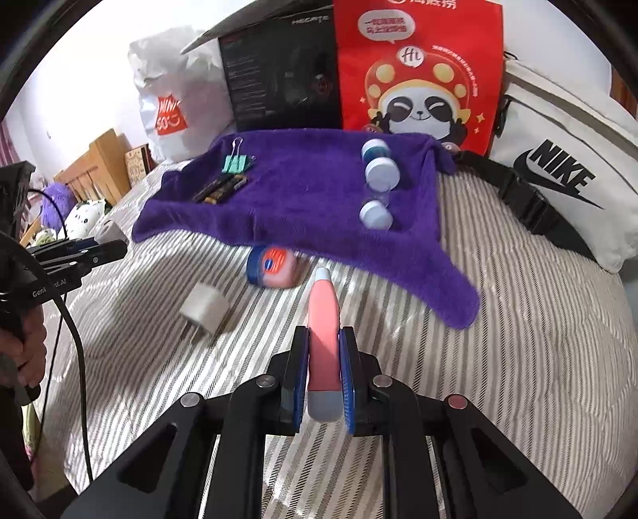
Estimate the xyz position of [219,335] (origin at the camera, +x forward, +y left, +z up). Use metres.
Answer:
(0.168, 0.079, -0.048)

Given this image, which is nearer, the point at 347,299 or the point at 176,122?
the point at 347,299

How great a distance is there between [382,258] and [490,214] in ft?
0.556

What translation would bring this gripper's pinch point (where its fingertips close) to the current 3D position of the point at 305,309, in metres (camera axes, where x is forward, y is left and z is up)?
(0.048, 0.015, 0.009)

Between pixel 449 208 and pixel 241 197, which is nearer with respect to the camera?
pixel 449 208

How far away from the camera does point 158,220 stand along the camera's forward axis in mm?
248

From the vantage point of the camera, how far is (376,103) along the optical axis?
0.281m

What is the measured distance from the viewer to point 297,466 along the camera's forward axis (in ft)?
0.352

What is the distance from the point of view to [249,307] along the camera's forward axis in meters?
0.182

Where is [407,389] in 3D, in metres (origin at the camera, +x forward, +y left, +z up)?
(0.072, -0.028, -0.040)

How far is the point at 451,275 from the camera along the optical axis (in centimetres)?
14.9

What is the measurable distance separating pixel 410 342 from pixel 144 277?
0.267m

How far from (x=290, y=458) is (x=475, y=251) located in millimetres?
221

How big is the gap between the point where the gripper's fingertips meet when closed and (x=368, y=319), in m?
0.048

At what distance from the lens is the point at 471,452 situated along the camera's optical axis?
43 millimetres

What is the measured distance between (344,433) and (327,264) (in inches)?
5.05

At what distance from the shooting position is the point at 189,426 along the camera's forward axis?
51mm

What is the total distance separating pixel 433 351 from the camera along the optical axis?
14.5 cm

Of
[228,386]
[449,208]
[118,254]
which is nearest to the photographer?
[228,386]

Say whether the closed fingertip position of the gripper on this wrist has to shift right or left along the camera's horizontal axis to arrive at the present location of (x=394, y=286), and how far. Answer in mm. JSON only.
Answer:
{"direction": "right", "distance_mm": 52}

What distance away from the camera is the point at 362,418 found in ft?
0.211

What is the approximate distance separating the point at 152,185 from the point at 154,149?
0.373 feet

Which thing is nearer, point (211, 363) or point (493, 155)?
point (211, 363)

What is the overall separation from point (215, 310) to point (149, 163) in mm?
822

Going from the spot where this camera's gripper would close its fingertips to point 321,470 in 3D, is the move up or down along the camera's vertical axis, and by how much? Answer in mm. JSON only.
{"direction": "down", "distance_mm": 76}

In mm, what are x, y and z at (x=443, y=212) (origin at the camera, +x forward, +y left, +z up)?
(234, -127, 63)

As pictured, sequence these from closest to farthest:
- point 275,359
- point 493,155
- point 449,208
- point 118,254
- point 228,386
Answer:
point 275,359 < point 228,386 < point 118,254 < point 449,208 < point 493,155
